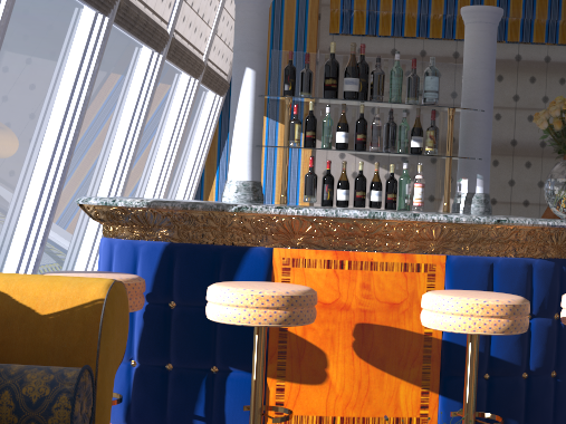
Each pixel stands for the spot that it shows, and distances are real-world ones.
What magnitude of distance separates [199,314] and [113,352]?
118cm

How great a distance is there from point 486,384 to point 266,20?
228cm

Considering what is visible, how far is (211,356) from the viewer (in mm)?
3935

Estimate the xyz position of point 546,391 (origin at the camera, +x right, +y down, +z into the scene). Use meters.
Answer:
(1.11, 0.76, 4.11)

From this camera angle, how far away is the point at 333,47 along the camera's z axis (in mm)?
5153

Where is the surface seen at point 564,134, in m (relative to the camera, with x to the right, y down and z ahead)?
(1.21, -0.33, 4.19)

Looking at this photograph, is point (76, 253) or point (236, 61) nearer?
point (236, 61)

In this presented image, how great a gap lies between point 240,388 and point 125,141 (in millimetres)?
4056

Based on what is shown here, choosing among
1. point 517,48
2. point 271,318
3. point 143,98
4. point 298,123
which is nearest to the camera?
point 271,318

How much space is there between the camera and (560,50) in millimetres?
10320

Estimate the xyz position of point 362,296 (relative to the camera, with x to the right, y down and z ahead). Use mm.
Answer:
(317, 336, 3934)

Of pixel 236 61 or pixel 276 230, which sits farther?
pixel 236 61

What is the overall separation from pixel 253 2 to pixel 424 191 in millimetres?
1348

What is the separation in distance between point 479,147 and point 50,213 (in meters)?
2.66

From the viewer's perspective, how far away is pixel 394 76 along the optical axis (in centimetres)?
512

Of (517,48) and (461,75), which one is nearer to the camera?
(461,75)

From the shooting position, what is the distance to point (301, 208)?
386 cm

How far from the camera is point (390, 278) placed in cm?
395

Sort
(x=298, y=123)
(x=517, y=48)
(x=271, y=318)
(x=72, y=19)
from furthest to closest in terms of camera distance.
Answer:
(x=72, y=19), (x=517, y=48), (x=298, y=123), (x=271, y=318)

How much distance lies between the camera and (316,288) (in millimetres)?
3927

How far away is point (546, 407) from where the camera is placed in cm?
411

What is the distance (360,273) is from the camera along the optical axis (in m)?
3.93

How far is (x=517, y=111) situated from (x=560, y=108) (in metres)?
6.31
